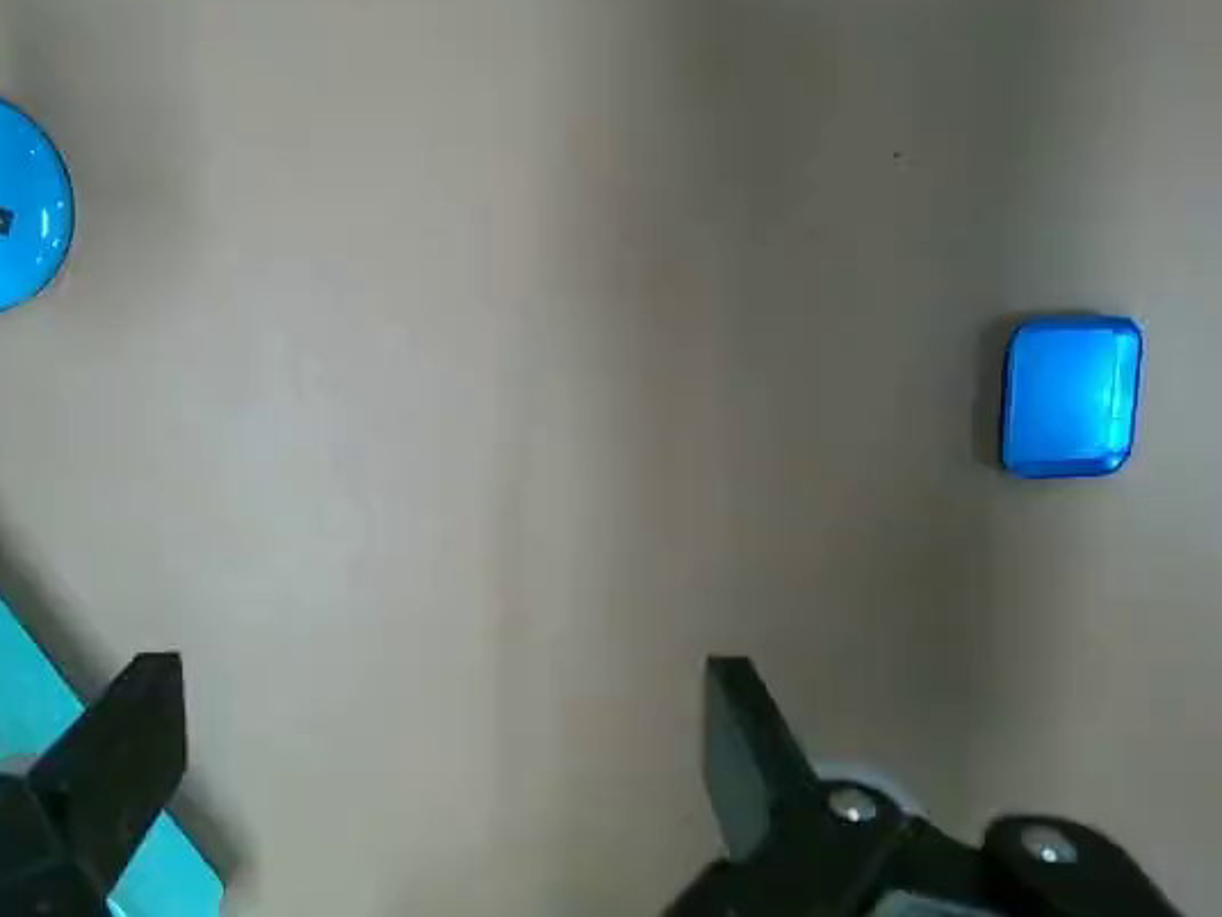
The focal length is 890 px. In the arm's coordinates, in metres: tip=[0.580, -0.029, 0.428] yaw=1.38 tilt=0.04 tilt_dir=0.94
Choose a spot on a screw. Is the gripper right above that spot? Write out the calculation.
Screw: pixel (1043, 842)
Where the gripper would land: (469, 364)
Gap right in the image ≈ 0.063 m
Gap up in the image ≈ 0.013 m (measured in the arm's xy plane; from this camera angle, the point appears below the landing spot)
Image right, in the arm's axes = (cos(yaw), sin(yaw)) = (cos(1.38), sin(1.38)) = (0.190, 0.982)
Image up, in the arm's axes = (-sin(yaw), cos(yaw)) = (-0.982, 0.190)
Move = gap right · image right + gap up · image up = 0.063 · (0.190, 0.982) + 0.013 · (-0.982, 0.190) = (-0.001, 0.064) m
New position = tip + move = (0.580, -0.029) + (-0.001, 0.064) = (0.579, 0.035) m
Distance to move = √((-0.001)² + 0.064²) = 0.064 m
Lined up (within 0.02 m)? 0.064 ≥ 0.02, so no
